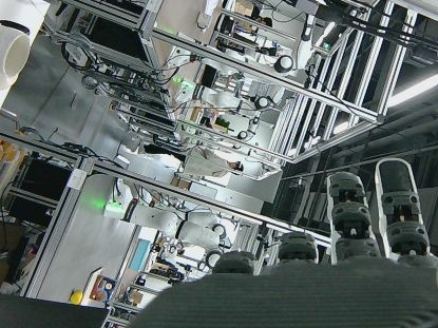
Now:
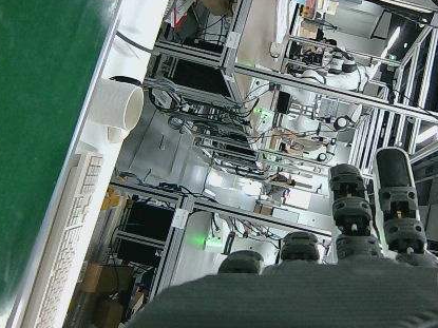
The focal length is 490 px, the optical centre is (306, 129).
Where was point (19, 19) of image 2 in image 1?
out of view
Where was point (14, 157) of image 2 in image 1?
out of view
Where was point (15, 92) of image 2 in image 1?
out of view
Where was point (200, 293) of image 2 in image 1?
on the gripper
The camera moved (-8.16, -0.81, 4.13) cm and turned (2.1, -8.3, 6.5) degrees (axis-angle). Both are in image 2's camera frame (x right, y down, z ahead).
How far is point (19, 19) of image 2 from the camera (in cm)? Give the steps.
Same point in image 1: out of view, so can't triangulate
Depth ≈ 21.6 cm
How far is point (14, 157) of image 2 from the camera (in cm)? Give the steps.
Same point in image 1: out of view, so can't triangulate
Depth ≈ 24.0 cm
